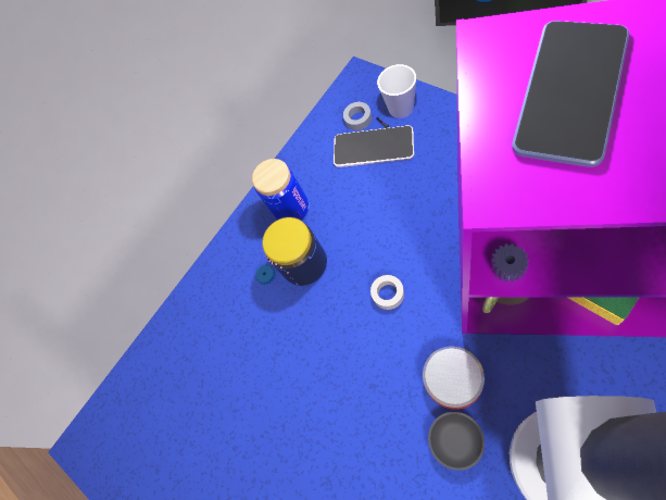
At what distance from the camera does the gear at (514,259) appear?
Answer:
The photo places the gear at (514,259) at a depth of 57.1 cm.
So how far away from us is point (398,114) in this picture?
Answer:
From the lens, point (398,114) is about 92.5 cm away.
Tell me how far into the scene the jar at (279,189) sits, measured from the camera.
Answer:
In camera coordinates, the jar at (279,189) has a depth of 79.7 cm.
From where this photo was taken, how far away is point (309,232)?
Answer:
From the lens, point (309,232) is about 76.9 cm away.
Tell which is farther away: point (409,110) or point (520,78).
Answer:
Comparing how far point (409,110) and point (520,78) are from the camera, the farther is point (409,110).
